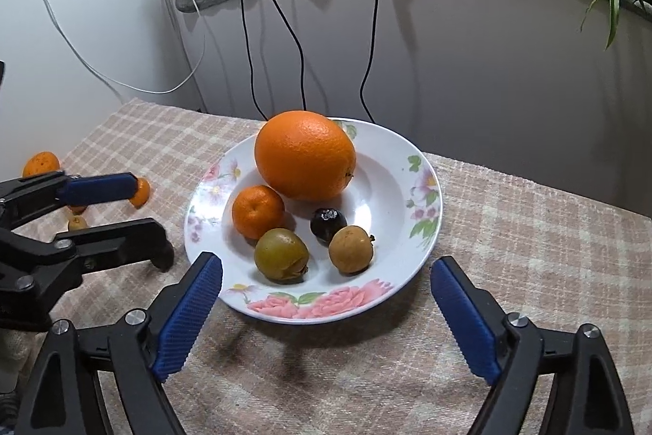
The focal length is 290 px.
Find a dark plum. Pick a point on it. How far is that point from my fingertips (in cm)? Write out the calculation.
Where the fingertips would meet: pixel (327, 259), depth ≈ 12.9 cm
Dark plum: pixel (328, 223), depth ≈ 18.7 cm
Ahead = object depth − fingertip depth = 18.7 − 12.9 = 5.8 cm
Right of the fingertips ≈ 0.1 cm
Down from the fingertips ≈ -0.8 cm
Distance = √(ahead² + right² + down²) = √(5.8² + 0.1² + (-0.8)²) = 5.9 cm
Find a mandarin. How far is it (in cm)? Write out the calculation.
Pixel: (258, 211)
Edges: (233, 226), (281, 198)
Apparent size = √((281 − 233)² + (226 − 198)²) = 56 px
True size ≈ 3.9 cm
Depth = focal length × true size / apparent size = 290 × 3.9 / 56 = 20.2 cm
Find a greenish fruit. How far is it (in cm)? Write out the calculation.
Pixel: (281, 255)
Edges: (254, 251), (308, 261)
Apparent size = √((308 − 254)² + (261 − 251)²) = 55 px
True size ≈ 3.3 cm
Depth = focal length × true size / apparent size = 290 × 3.3 / 55 = 17.4 cm
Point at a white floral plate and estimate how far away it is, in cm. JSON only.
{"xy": [418, 187], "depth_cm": 19.5}
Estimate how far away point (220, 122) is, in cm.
34.2
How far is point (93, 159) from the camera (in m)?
0.334
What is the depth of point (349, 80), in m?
0.445
